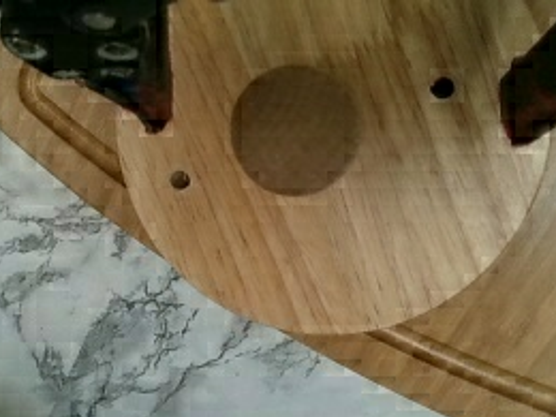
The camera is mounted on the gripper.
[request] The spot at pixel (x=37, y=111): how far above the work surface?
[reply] 17 mm
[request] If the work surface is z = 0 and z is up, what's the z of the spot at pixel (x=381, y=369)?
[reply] 17 mm
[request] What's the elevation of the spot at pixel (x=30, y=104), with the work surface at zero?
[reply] 17 mm
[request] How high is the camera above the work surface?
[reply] 266 mm
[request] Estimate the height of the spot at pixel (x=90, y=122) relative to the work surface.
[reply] 15 mm
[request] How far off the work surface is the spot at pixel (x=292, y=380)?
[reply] 0 mm
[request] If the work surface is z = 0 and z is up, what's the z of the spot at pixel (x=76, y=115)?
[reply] 16 mm
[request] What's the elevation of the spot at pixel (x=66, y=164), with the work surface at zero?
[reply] 17 mm
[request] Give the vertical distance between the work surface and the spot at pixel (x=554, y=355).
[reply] 17 mm
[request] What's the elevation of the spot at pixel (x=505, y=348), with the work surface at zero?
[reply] 17 mm
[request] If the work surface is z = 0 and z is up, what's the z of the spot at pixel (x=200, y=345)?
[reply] 0 mm
